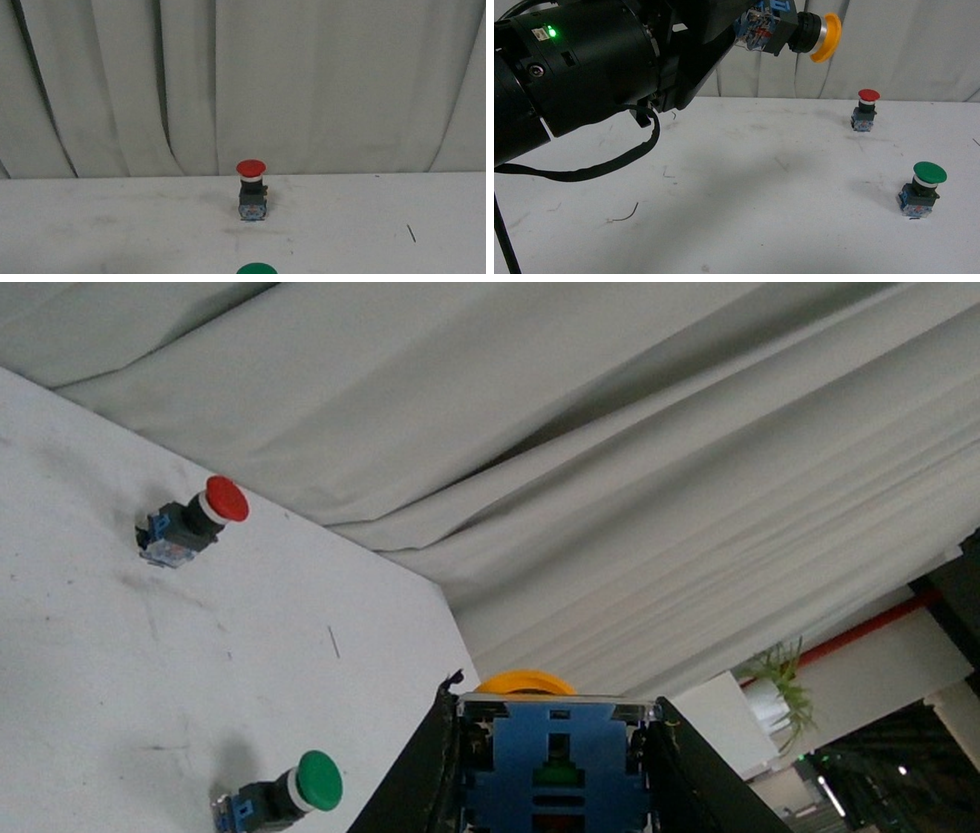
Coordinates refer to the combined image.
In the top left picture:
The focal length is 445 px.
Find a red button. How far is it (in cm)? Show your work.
Pixel: (249, 189)
Endpoints: (250, 159), (254, 220)
Size in pixels = sqrt((254 - 250)^2 + (220 - 159)^2) = 61 px
Real size ≈ 8.2 cm
Depth = focal length * real size / size in pixels = 445 * 8.2 / 61 = 59.8 cm
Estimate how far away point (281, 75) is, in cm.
59.4
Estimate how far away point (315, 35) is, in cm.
56.6
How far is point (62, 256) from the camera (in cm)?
53.8
